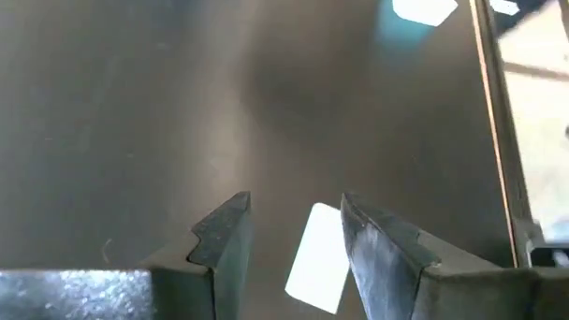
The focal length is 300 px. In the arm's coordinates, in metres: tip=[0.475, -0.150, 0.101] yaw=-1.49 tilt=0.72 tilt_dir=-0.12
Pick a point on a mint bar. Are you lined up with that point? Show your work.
Mint bar: at (318, 257)
Where the gripper would land if lowered vertically: (260, 234)
Error right in the picture ≈ 0.039 m
Error up in the picture ≈ -0.015 m
Picture right, in the arm's axes = (cos(yaw), sin(yaw)) = (cos(-1.49), sin(-1.49)) = (0.081, -0.997)
Picture up, in the arm's axes = (-sin(yaw), cos(yaw)) = (0.997, 0.081)
Move = error right × picture right + error up × picture up = 0.039 × (0.081, -0.997) + (-0.015) × (0.997, 0.081) = (-0.012, -0.040) m
Goal = tip + move = (0.475, -0.150) + (-0.012, -0.040) = (0.463, -0.190) m
Distance to move = √((-0.012)² + (-0.040)²) = 0.042 m
Lined up (within 0.02 m)? 0.042 ≥ 0.02, so no
